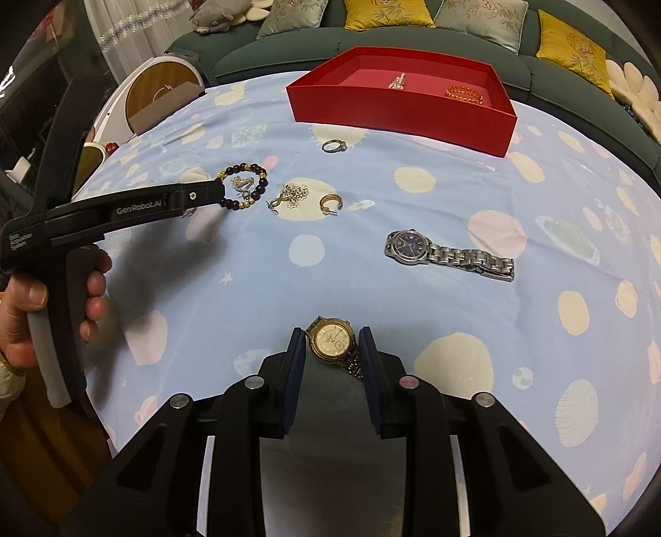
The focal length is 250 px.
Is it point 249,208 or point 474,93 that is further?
point 474,93

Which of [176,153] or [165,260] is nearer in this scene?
[165,260]

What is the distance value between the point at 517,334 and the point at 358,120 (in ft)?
0.783

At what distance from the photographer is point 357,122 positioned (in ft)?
0.773

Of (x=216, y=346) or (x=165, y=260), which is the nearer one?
(x=216, y=346)

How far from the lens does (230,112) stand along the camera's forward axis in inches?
12.65

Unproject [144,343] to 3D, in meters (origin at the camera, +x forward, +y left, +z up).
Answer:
(0.150, 0.142, -0.058)

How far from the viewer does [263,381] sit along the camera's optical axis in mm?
78

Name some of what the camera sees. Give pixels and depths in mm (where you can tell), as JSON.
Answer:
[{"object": "gold watch", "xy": [333, 341], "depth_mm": 121}, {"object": "ring", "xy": [334, 146]}, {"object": "silver chain", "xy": [291, 194]}, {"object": "silver watch", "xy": [448, 251], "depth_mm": 150}]

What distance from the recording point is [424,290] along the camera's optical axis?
0.463 feet

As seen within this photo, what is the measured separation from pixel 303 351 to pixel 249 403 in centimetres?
4.5

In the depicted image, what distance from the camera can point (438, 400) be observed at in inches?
2.61

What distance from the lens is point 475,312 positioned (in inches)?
5.06

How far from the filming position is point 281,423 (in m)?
0.067

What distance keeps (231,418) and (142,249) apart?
0.733 feet

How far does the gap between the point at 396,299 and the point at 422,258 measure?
3.1 cm

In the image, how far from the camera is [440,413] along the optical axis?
0.198 ft

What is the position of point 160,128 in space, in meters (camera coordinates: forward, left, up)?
(0.395, 0.369, 0.301)
